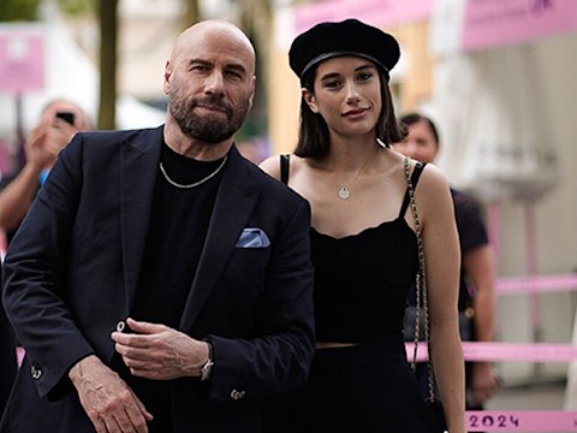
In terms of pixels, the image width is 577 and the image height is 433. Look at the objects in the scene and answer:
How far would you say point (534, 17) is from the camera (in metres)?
13.7

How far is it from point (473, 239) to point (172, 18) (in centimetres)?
6754

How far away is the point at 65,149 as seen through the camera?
226 inches

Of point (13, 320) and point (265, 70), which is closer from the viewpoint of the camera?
point (13, 320)

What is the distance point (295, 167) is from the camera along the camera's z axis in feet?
21.5

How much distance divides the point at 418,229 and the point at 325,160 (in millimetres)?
373

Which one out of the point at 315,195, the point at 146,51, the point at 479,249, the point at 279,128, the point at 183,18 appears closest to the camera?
the point at 315,195

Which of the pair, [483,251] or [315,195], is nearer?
[315,195]

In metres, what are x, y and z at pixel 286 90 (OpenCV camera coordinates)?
(-0.02, -1.40, 24.53)

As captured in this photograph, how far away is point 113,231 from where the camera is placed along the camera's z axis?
5540 mm

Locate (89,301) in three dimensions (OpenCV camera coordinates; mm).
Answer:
(-496, 211, 5503)

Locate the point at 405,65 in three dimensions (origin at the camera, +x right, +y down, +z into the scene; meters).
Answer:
(1.21, -1.56, 22.81)

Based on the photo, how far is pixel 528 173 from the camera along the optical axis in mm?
15922

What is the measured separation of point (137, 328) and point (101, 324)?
0.20 m

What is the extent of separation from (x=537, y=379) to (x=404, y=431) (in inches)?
488

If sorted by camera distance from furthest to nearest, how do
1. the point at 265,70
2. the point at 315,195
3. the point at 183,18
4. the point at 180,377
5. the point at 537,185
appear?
the point at 265,70 → the point at 183,18 → the point at 537,185 → the point at 315,195 → the point at 180,377

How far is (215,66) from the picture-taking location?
5596mm

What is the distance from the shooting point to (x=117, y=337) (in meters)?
5.28

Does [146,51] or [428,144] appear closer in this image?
[428,144]

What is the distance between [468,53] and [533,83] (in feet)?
3.20

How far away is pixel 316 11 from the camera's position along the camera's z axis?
17.9m

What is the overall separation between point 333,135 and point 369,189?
20 cm

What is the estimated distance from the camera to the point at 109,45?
18892mm
